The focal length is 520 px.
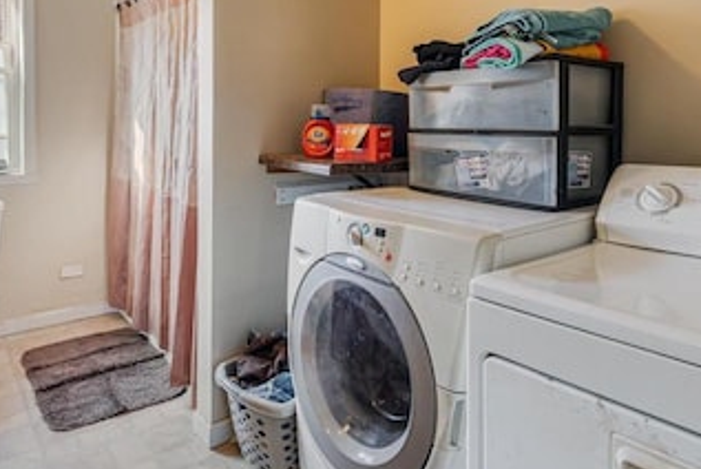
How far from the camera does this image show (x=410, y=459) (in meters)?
1.29

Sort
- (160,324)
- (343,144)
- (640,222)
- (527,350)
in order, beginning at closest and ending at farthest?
(527,350) → (640,222) → (343,144) → (160,324)

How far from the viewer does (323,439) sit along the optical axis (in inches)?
61.5

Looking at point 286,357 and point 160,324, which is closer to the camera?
point 286,357

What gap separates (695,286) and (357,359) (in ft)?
2.83

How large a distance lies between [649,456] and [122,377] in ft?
7.68

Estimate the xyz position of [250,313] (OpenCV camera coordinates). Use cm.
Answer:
(-39, 28, 209)

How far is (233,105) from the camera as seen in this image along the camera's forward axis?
1.86 metres

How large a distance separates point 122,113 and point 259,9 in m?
1.45

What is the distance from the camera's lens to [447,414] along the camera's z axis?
1.19 m

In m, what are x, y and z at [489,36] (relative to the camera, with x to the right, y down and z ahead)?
(0.39, -0.57, 1.39)

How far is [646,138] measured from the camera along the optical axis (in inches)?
60.8

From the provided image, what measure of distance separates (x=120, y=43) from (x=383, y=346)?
2.50 metres

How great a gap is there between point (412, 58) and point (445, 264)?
1.34m

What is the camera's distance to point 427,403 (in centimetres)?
121

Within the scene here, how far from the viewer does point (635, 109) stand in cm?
155

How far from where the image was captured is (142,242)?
2.81 meters

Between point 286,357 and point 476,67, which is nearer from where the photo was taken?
point 476,67

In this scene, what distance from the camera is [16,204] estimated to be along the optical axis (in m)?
2.87

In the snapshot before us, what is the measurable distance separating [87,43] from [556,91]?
271 cm

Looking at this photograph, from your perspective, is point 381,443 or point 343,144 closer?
point 381,443

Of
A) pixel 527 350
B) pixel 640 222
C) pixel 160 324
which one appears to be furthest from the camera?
pixel 160 324

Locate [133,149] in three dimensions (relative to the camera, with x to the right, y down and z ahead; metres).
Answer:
(-1.21, -0.50, 2.84)
